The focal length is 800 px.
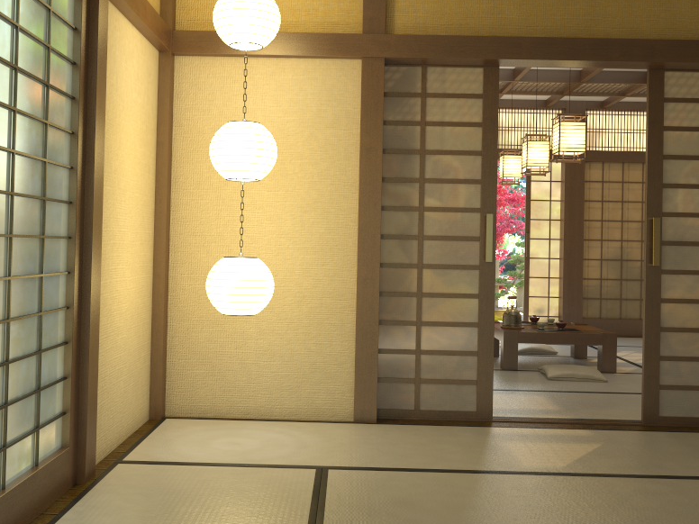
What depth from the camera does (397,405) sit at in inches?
199

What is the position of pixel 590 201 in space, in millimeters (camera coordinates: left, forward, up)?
(-3082, 10252, 780)

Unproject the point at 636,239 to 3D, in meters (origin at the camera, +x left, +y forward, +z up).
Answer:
(-3.66, 10.27, 0.28)

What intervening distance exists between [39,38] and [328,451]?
242 centimetres

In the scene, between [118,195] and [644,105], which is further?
[644,105]

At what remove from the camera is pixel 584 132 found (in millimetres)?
6384

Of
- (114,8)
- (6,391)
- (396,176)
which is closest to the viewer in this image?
(6,391)

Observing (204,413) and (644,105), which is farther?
(644,105)

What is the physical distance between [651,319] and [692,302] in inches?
10.8

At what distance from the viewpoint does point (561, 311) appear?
10.2m

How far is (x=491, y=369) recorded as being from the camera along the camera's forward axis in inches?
199

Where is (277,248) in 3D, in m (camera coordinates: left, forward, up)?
(0.44, 4.92, 0.08)

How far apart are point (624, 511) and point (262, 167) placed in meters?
2.33

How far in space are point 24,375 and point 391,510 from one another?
1.52 m

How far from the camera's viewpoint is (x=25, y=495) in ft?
9.73

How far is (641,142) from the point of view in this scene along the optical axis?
403 inches

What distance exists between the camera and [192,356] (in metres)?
4.93

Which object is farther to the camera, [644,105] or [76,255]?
[644,105]

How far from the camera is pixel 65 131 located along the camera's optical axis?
3.32 metres

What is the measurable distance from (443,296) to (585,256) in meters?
5.77

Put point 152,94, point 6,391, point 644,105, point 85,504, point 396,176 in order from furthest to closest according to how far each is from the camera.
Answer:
point 644,105 → point 396,176 → point 152,94 → point 85,504 → point 6,391

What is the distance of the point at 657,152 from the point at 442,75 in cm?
143

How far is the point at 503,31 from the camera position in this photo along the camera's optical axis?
489 cm
